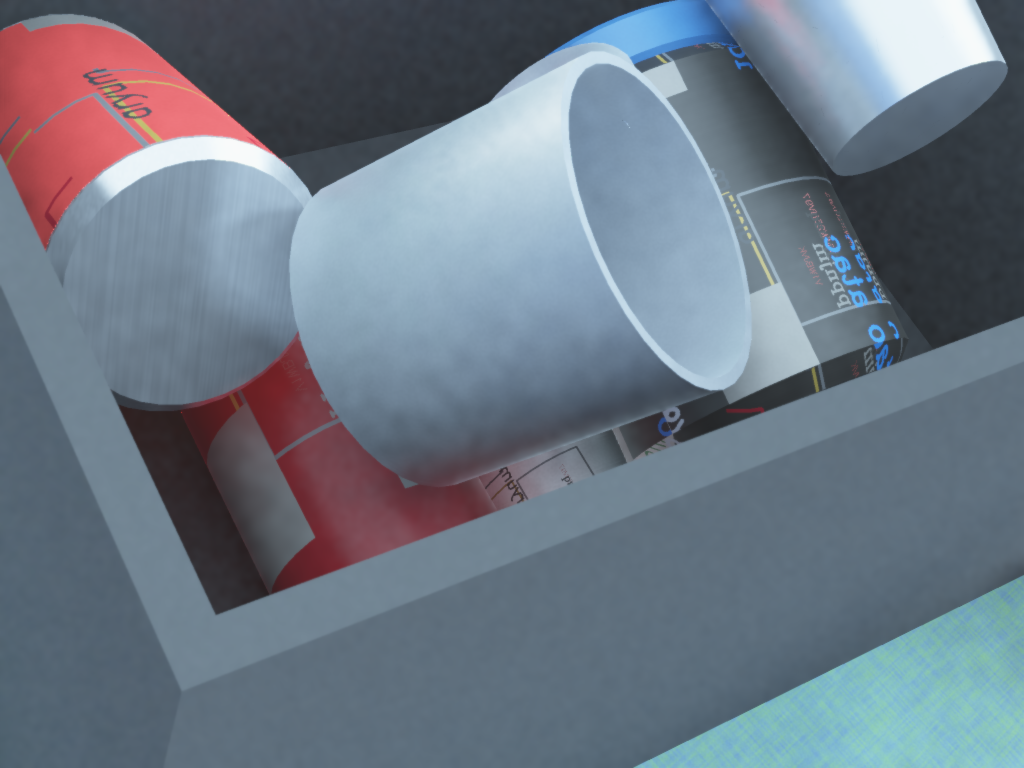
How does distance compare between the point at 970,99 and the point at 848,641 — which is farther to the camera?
the point at 848,641

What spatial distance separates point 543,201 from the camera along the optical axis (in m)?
0.314

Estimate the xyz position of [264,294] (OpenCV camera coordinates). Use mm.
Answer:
(-63, -23, 374)

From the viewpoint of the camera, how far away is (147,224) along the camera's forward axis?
0.347 meters

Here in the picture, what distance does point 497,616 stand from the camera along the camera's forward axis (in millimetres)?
240

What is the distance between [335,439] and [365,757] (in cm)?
14.1

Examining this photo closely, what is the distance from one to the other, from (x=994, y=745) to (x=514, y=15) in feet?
1.000

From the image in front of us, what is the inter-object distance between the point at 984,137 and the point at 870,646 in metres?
0.187

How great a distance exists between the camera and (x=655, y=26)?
0.414 meters

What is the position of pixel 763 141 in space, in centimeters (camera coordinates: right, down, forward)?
(6.9, -6.7, 40.8)

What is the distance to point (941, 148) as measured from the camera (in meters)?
0.547

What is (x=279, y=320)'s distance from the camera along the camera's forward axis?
380mm

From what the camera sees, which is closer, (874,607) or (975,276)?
(874,607)

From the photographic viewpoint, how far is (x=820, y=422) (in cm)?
25.2

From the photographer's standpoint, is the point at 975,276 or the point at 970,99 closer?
the point at 970,99

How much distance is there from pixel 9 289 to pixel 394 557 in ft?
0.233

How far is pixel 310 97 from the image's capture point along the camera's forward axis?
522mm
